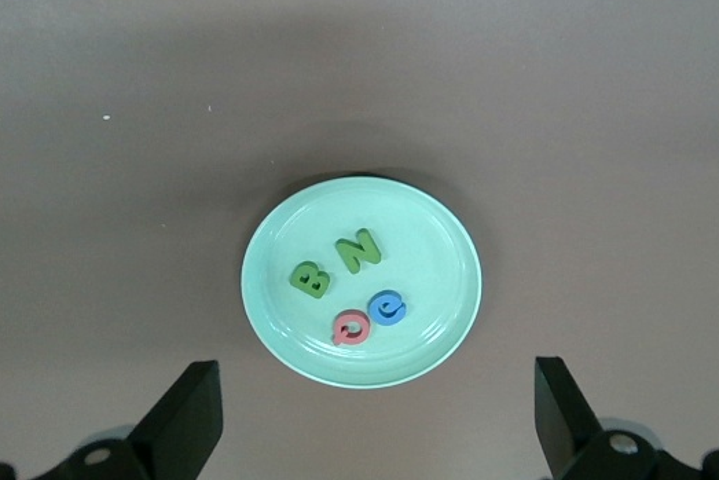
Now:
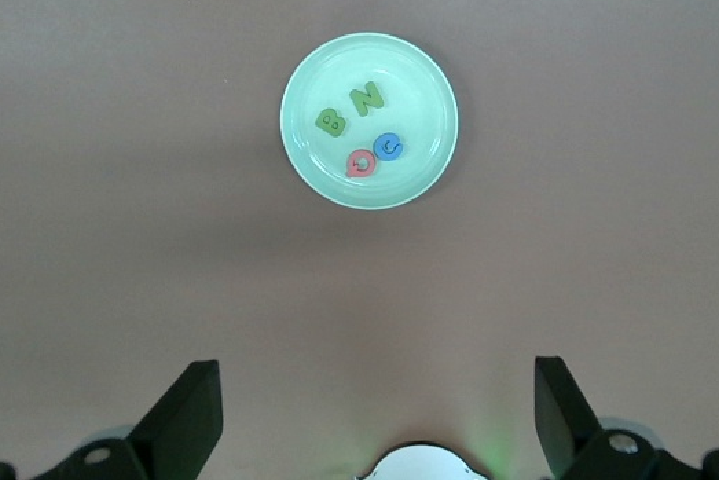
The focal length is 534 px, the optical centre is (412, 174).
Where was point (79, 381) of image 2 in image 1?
out of view
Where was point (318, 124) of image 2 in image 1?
[293, 282]
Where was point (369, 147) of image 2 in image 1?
[361, 308]
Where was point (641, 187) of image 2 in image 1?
[704, 343]
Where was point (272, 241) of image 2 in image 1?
[237, 414]
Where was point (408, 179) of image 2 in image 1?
[413, 345]
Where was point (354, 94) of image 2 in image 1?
[340, 245]
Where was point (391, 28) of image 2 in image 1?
[390, 159]
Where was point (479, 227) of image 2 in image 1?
[501, 392]
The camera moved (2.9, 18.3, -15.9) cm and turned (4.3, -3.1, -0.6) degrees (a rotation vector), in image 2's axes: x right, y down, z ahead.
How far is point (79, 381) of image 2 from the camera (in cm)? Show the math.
In image 1: out of view, so can't triangulate
Depth ~ 71.3 cm
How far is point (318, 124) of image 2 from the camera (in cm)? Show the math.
In image 1: (293, 282)
Lens distortion: small
With the camera's turn undone = (293, 282) rotated by (-4.3, 3.1, 0.6) degrees = (320, 322)
Disparity in y = 322 - 124 = 198 px
Pixels from centre = 322 - 174 = 148 px
Depth = (focal length * move down - pixels from centre * move ahead) / disparity = (534 * 18.3 - 148 * (-15.9)) / 198 = (9772.2 - (-2353.2)) / 198 = 12125.4 / 198 = 61.2 cm
